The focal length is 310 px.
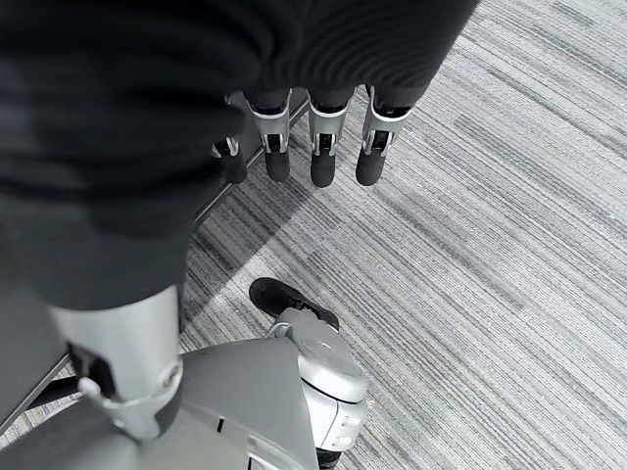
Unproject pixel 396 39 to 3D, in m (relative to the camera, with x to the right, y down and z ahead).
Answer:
(0.022, -0.047, 0.069)

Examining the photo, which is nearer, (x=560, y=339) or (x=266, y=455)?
(x=266, y=455)

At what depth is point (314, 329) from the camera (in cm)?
33.4

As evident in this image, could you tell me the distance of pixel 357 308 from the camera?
0.571 m

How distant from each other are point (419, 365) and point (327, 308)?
18.3 cm

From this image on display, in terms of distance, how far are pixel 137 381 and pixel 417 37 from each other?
4.34 inches

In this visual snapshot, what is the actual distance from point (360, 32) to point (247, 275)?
57.9 cm

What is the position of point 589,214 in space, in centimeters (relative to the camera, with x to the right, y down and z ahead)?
(49.0, -5.9, 52.1)

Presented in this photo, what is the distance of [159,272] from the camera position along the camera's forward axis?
0.074 meters

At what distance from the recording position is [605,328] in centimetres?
48.9

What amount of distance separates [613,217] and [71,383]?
95.5cm

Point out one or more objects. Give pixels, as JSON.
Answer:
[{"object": "striped grey floor", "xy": [509, 245]}]

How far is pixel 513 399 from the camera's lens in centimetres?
49.9

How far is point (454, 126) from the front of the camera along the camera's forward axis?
0.594 meters

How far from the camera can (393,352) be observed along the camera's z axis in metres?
0.547

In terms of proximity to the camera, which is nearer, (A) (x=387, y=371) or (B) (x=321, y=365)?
(B) (x=321, y=365)

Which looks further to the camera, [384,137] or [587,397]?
[587,397]

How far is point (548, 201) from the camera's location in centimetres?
53.8
